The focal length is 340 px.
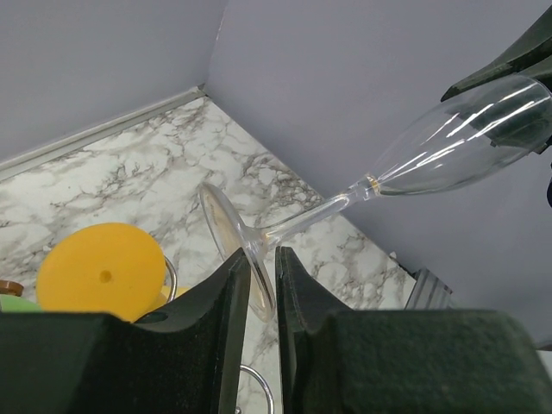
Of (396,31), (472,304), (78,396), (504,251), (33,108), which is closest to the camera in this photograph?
(78,396)

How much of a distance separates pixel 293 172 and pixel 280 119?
137 mm

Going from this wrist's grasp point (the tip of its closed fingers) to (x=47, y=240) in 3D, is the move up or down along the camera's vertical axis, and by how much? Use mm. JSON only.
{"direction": "down", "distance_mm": 27}

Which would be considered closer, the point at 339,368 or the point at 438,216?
the point at 339,368

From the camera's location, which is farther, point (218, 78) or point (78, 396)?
point (218, 78)

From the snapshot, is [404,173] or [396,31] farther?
[396,31]

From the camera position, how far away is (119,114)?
0.72 m

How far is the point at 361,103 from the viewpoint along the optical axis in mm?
709

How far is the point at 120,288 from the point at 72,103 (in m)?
0.55

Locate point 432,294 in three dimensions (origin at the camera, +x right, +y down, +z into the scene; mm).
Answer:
(367, 198, 804)

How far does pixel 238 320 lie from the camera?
0.11 meters

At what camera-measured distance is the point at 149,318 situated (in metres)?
0.07

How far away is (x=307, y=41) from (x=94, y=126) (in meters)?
0.47

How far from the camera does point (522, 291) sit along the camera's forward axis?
2.396ft

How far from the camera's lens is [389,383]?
0.03m

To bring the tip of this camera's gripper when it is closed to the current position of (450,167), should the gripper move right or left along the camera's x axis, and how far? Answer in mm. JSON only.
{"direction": "right", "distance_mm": 101}

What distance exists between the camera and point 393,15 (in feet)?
1.95

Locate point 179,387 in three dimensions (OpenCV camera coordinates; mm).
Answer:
(-17, 30, 57)

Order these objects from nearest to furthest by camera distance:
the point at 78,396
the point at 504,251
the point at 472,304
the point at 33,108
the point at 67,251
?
1. the point at 78,396
2. the point at 67,251
3. the point at 33,108
4. the point at 504,251
5. the point at 472,304

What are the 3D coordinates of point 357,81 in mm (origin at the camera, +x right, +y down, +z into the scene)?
(161, -267, 691)

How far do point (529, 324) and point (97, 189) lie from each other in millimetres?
962

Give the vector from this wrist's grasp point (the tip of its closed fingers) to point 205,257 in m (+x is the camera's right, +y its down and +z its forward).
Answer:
(-0.128, 0.066, 0.473)

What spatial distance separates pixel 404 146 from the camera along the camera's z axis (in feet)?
0.62

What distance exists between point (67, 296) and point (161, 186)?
0.49 m

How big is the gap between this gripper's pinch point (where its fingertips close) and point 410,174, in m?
0.09

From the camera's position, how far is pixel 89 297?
204mm

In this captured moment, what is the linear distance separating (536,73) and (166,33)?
25.98 inches
